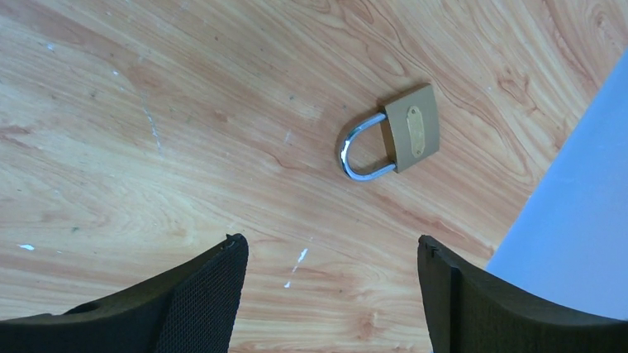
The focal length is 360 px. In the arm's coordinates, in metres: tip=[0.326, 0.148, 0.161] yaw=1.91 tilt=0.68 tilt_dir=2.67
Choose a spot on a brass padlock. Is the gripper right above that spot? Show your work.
Brass padlock: pixel (412, 135)
Where the gripper would land: (243, 155)
Offset right in the image ≈ 0.143 m
Offset up in the image ≈ 0.000 m
Image right, in the arm's axes = (cos(yaw), sin(yaw)) = (cos(1.91), sin(1.91)) = (-0.333, 0.943)
Image up, in the arm's axes = (-sin(yaw), cos(yaw)) = (-0.943, -0.333)
Move = offset right · image right + offset up · image up = 0.143 · (-0.333, 0.943) + 0.000 · (-0.943, -0.333) = (-0.048, 0.135) m
Target = tip + move = (0.326, 0.148) + (-0.048, 0.135) = (0.278, 0.283) m
Distance to move = √((-0.048)² + 0.135²) = 0.143 m
Lined up (within 0.02 m)? 0.143 ≥ 0.02, so no
